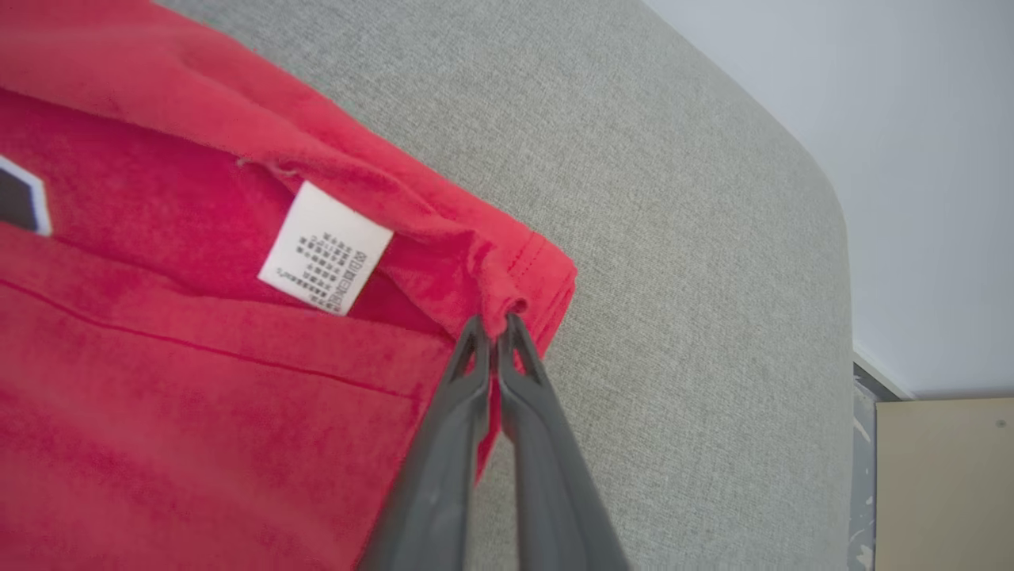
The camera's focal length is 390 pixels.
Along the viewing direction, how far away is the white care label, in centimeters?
11.4 cm
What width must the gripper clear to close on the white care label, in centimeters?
2.8 cm
